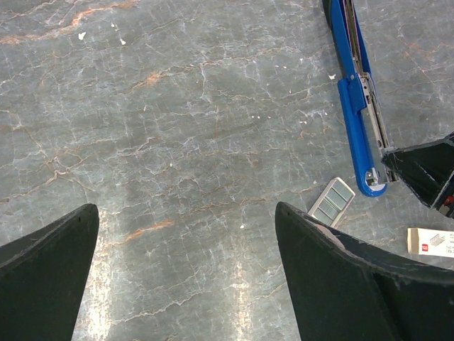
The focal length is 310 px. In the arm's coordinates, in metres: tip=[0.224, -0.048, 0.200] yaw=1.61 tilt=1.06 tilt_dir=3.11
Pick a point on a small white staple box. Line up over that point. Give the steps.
Small white staple box: at (429, 241)
Going straight down, the gripper lands at: (163, 219)
Gap right in the picture ≈ 0.315 m
Gap up in the picture ≈ -0.029 m
Picture right, in the arm's axes = (cos(yaw), sin(yaw)) = (cos(1.61), sin(1.61)) = (-0.039, 0.999)
Picture up, in the arm's axes = (-sin(yaw), cos(yaw)) = (-0.999, -0.039)
Move = gap right × picture right + gap up × picture up = 0.315 × (-0.039, 0.999) + (-0.029) × (-0.999, -0.039) = (0.017, 0.316) m
Target = tip + move = (0.224, -0.048) + (0.017, 0.316) = (0.241, 0.268) m
Length of the move = √(0.017² + 0.316²) = 0.316 m
Lined up before moving (within 0.02 m)? 0.316 ≥ 0.02, so no
